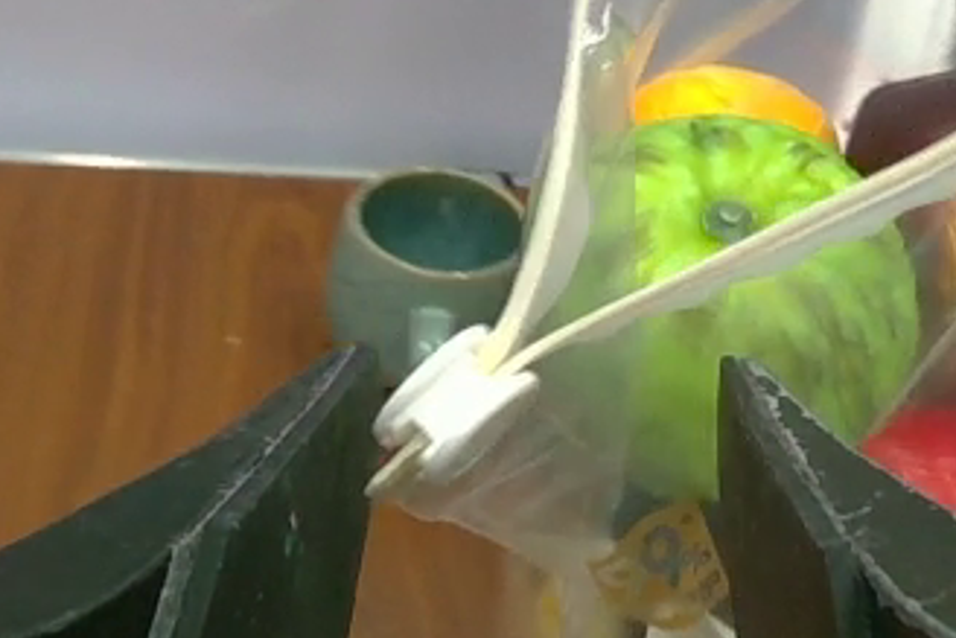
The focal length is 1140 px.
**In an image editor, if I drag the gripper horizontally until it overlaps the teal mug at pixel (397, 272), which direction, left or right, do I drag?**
Left

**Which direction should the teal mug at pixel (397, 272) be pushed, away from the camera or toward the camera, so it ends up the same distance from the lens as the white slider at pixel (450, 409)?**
Toward the camera

